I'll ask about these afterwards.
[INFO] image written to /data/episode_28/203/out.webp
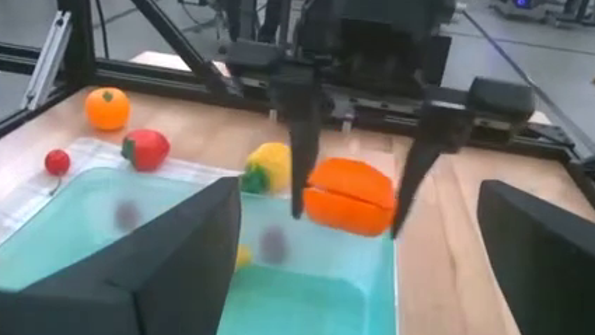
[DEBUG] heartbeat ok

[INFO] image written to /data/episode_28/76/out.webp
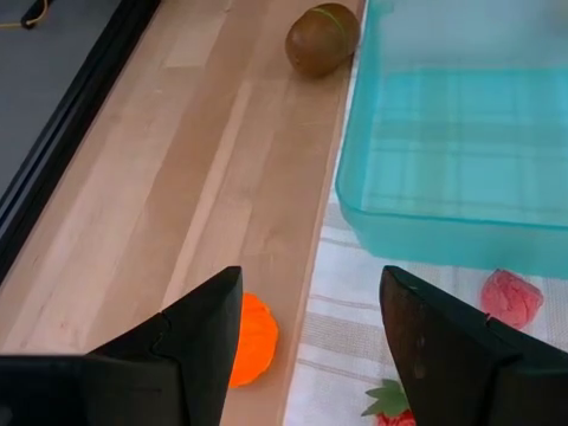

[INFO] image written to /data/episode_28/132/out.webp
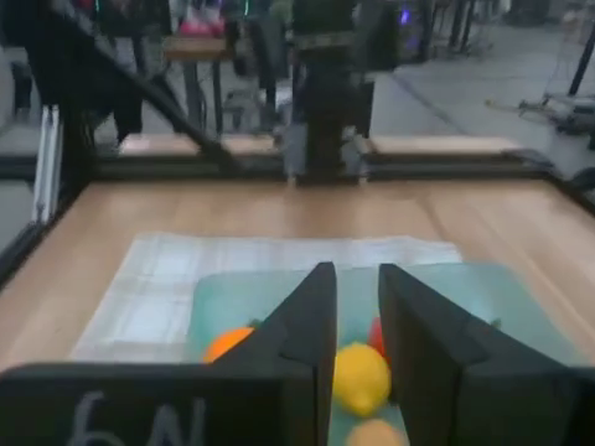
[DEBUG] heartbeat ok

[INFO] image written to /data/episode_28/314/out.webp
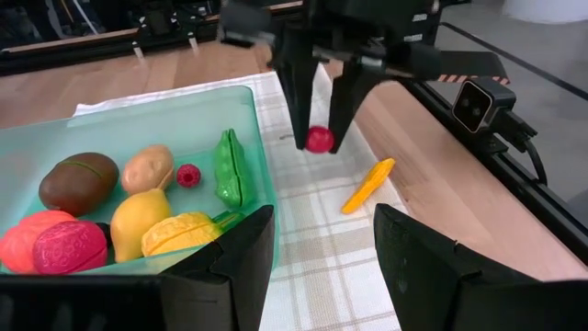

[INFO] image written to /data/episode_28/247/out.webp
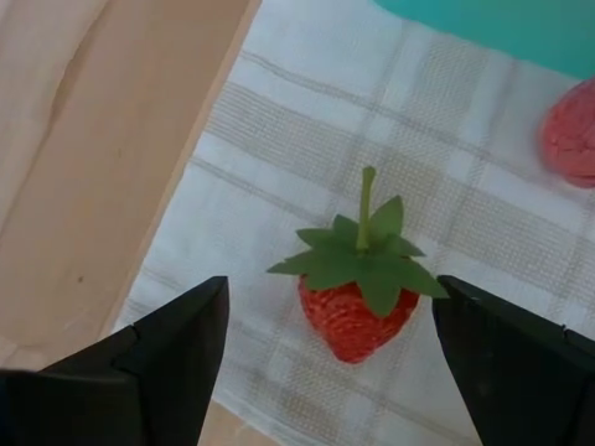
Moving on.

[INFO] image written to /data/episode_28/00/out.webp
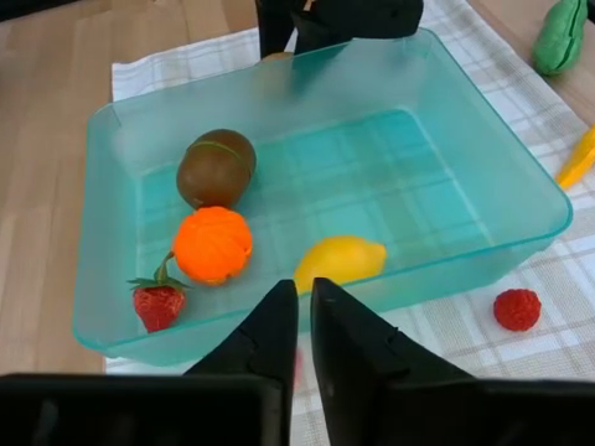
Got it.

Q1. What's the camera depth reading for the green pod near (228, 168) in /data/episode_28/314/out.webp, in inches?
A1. The camera is 10.3 inches from the green pod near (228, 168) in /data/episode_28/314/out.webp.

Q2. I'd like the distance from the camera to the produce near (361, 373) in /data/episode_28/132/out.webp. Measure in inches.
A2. Around 10.8 inches.

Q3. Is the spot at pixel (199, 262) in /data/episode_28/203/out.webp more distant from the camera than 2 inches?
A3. yep

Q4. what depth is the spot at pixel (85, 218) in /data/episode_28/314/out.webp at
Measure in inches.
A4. It's roughly 10.6 inches from the lens.

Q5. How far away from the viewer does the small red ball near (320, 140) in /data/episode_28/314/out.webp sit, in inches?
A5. Around 9.8 inches.

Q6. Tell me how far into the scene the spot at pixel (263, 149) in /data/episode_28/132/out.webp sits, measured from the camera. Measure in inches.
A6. Roughly 25.5 inches from the viewpoint.

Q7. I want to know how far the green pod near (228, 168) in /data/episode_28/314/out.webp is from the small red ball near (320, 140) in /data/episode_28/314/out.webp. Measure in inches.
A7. About 3.3 inches, straight-line.

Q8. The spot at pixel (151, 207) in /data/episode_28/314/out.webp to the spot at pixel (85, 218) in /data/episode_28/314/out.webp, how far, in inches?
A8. They're about 3.6 inches apart.

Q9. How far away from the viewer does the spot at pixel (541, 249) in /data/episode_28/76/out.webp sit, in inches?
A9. The depth is 7.1 inches.

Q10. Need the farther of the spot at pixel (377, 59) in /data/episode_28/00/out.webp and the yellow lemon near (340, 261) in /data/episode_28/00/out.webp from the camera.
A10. I'd go with the spot at pixel (377, 59) in /data/episode_28/00/out.webp.

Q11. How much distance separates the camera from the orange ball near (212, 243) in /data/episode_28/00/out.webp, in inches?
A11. Estimated at 9.7 inches.

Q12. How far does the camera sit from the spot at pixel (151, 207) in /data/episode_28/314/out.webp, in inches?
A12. That's 9.0 inches.

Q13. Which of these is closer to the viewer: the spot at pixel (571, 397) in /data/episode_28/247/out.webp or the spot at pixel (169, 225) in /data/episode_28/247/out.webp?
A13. The spot at pixel (571, 397) in /data/episode_28/247/out.webp, I think.

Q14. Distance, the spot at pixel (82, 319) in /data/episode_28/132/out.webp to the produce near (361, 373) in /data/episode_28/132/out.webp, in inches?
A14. It's about 9.8 inches.

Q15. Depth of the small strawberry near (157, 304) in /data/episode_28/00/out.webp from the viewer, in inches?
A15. The camera is 9.3 inches from the small strawberry near (157, 304) in /data/episode_28/00/out.webp.

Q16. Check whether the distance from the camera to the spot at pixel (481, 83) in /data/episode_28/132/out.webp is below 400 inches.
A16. yep

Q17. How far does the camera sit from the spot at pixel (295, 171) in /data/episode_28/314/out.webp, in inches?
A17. I'd say 11.9 inches.

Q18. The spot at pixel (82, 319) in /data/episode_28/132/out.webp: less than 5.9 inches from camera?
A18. nope

